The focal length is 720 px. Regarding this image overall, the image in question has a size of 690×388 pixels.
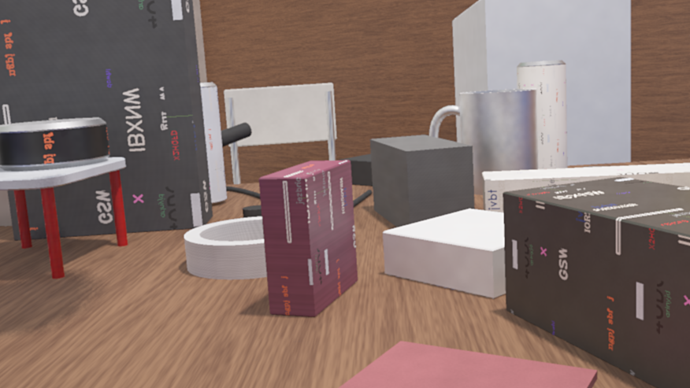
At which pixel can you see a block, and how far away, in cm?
[421, 178], 57.7 cm

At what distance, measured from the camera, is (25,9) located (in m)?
0.639

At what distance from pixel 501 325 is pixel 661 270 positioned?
0.108 meters

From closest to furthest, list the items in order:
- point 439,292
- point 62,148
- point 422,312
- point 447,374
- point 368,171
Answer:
point 447,374 < point 422,312 < point 439,292 < point 62,148 < point 368,171

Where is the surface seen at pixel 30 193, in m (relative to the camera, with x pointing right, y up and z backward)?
(-0.289, 0.001, -0.665)

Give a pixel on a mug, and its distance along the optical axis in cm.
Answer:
[496,130], 73.7 cm

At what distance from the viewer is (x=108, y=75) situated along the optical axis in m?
0.650

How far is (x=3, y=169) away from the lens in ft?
1.868

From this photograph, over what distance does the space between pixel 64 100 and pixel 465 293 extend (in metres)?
0.419

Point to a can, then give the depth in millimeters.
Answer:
(51, 144), 548 millimeters

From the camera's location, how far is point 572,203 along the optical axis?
1.106 ft

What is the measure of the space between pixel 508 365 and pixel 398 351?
52 millimetres

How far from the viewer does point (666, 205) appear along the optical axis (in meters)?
0.318

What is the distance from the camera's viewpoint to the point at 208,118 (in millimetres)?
777

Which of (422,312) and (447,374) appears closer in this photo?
(447,374)

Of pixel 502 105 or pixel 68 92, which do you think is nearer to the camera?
pixel 68 92

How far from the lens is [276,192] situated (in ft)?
1.301

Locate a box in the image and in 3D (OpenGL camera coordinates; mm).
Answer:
(308, 236), at (-20, -23, -394)

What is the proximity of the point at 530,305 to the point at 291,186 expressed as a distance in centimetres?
14.0

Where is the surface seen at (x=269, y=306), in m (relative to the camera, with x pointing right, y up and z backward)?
(-0.043, -0.064, -0.411)

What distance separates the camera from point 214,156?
2.578ft
